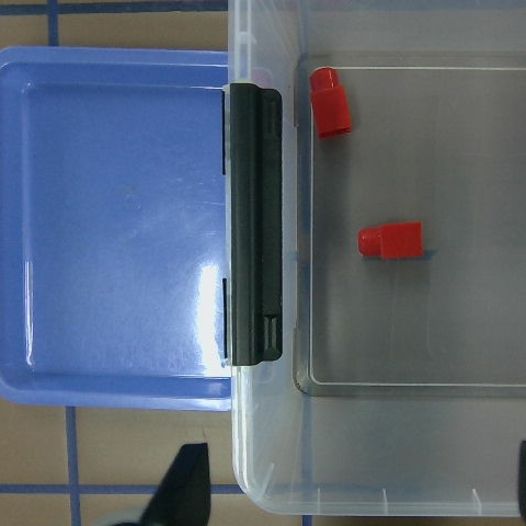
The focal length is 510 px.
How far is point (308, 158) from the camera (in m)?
0.49
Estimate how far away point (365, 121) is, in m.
0.48
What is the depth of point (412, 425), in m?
0.51
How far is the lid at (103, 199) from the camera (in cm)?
47.6
